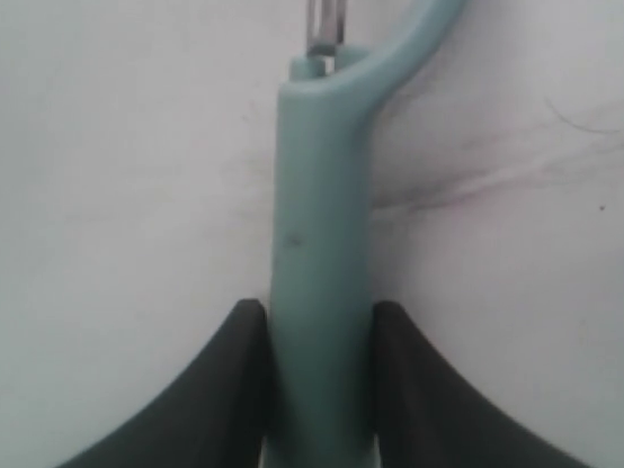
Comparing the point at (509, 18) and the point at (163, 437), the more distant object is the point at (509, 18).
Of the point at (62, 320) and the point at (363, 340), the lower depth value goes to the point at (363, 340).
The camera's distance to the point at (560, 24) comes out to 0.11 m.
